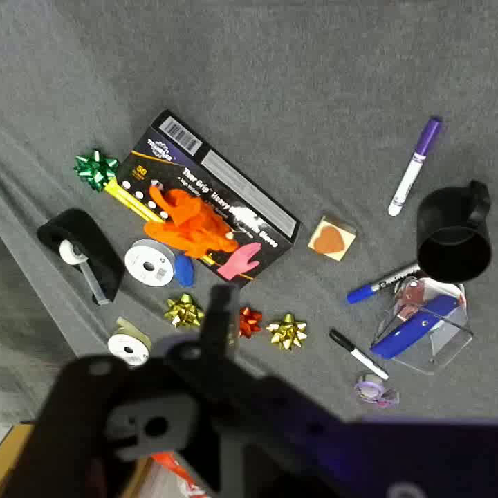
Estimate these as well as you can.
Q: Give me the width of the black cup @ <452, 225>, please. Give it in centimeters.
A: ~8.0 centimeters
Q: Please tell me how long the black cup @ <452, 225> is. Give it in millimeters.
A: ~118 millimeters
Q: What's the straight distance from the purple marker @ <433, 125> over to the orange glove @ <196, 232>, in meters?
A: ~0.326 meters
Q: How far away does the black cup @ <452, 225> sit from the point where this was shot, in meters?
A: ~0.580 meters
